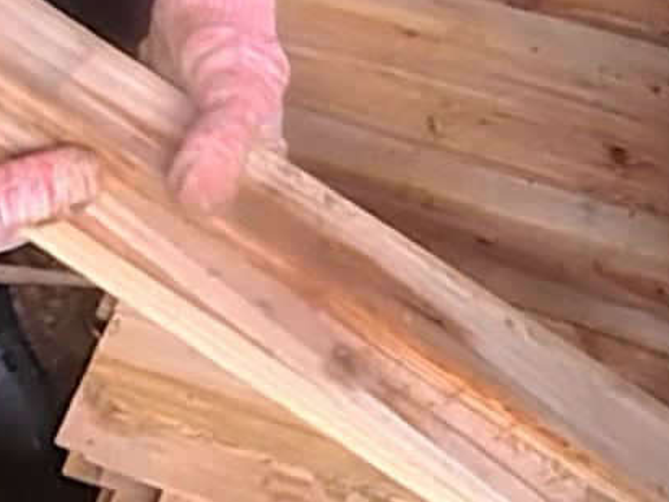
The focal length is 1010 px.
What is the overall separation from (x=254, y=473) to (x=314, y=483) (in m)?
0.043

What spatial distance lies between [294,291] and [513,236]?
0.387 m

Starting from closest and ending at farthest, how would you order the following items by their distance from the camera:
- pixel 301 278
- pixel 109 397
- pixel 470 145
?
pixel 301 278 < pixel 109 397 < pixel 470 145

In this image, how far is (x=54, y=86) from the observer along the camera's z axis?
0.426 meters

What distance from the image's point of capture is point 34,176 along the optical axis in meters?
0.412

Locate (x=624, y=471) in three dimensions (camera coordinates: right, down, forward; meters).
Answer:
(0.127, 0.096, 0.461)

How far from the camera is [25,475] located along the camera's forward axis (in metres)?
0.938

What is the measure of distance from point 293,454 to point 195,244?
335 millimetres

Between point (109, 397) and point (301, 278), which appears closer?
point (301, 278)

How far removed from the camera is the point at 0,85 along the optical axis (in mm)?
422

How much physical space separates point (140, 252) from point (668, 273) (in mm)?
493

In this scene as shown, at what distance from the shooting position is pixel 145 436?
2.416 ft

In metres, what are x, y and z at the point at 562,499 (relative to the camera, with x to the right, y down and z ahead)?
(0.101, 0.109, 0.463)

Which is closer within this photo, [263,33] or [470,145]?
[263,33]

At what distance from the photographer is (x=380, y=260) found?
46.0 cm

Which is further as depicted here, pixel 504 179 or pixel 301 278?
pixel 504 179

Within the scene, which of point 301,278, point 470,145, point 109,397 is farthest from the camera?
point 470,145

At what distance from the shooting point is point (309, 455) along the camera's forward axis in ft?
2.425

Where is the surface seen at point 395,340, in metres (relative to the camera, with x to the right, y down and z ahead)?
(0.026, 0.038, 0.447)

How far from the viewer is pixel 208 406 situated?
744 mm

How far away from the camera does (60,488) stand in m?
0.923

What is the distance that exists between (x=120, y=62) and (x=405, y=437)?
0.686ft

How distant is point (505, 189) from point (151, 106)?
430 mm
